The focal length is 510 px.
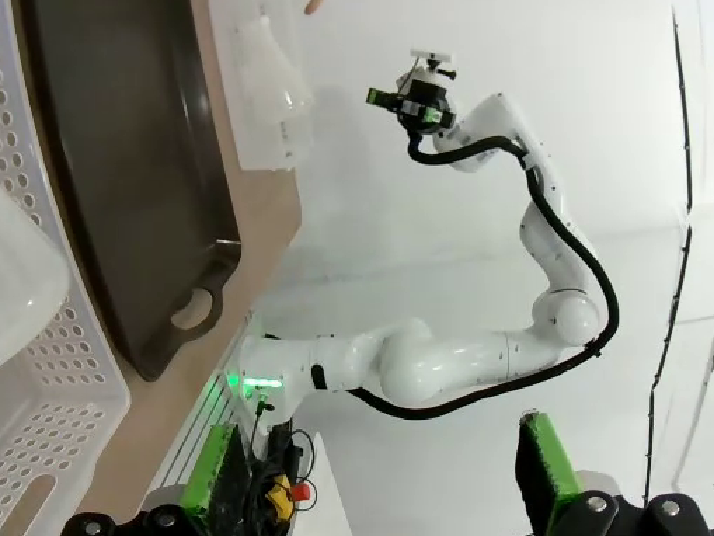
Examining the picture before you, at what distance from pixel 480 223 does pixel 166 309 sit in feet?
4.49

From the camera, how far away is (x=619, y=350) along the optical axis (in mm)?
1824

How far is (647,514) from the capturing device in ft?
0.28

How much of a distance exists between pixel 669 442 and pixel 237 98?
2.37 m

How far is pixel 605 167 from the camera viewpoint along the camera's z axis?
60.45 inches

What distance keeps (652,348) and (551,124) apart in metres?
1.02

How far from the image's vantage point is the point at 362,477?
221.4cm

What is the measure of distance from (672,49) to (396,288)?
1.29 meters

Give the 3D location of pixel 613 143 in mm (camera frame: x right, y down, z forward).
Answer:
(842, -412, 1495)

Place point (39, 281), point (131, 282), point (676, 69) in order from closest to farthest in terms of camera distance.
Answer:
point (39, 281)
point (131, 282)
point (676, 69)

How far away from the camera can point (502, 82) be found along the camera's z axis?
58.03 inches

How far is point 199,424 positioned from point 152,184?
1.621 ft

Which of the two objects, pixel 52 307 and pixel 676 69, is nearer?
pixel 52 307

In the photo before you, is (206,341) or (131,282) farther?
(206,341)

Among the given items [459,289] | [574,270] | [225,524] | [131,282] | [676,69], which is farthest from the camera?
[459,289]

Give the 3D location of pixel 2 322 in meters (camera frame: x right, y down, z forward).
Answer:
(-0.164, 0.024, 0.194)

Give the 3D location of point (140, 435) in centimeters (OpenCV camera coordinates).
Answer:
(-19.5, 15.0, 41.4)

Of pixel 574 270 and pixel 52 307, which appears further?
pixel 574 270

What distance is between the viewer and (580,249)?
0.84m

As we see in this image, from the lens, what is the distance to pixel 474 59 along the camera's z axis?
4.771 ft

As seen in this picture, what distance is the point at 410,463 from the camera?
7.089ft

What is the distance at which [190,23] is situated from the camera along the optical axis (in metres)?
0.53

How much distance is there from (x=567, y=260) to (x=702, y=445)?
6.401 ft
